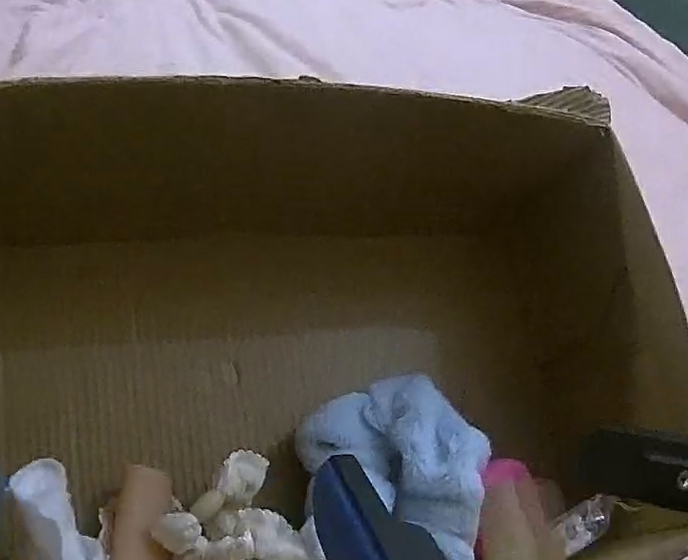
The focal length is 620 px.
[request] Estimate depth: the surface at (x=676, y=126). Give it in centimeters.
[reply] Around 78.5 cm.
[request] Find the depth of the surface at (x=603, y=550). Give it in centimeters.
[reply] Around 24.0 cm.
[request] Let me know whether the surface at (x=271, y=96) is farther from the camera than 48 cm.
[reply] No.
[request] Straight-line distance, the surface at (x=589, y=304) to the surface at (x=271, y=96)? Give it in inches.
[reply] Around 7.3 in.
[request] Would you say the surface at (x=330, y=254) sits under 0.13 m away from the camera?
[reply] No.
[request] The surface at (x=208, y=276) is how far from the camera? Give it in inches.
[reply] Around 10.7 in.
